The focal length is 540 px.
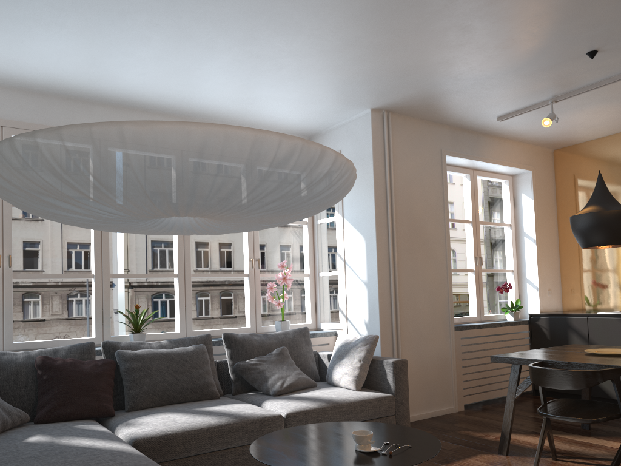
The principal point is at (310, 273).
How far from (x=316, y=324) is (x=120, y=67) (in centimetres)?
294

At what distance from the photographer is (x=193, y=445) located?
9.97 ft

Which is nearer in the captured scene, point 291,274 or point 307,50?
point 307,50

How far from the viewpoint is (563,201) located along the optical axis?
20.5 ft

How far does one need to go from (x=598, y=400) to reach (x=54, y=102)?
18.3ft

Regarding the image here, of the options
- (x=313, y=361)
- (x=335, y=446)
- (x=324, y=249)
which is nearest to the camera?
(x=335, y=446)

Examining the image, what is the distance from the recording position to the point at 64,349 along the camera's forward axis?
3567 mm

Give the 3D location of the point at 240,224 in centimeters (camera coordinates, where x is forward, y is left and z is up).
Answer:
(228, 30, 21)

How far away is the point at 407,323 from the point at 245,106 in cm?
238

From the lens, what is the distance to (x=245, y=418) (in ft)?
10.8

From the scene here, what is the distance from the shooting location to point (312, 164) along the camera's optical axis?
1.81 meters

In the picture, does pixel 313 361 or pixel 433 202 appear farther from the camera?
pixel 433 202

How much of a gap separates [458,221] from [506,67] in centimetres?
199

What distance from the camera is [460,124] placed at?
208 inches

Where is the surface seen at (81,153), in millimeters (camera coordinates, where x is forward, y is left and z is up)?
(1566, 668, 349)

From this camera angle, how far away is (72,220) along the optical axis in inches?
82.3

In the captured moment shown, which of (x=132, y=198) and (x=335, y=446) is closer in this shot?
(x=132, y=198)

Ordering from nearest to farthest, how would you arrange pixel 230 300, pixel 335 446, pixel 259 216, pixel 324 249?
pixel 259 216 < pixel 335 446 < pixel 324 249 < pixel 230 300

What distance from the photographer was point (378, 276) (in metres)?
4.68

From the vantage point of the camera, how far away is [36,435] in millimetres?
2883

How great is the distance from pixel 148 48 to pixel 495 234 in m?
50.8

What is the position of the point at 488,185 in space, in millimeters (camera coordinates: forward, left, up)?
(51265, -17015, 8348)

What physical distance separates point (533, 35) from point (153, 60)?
8.33ft
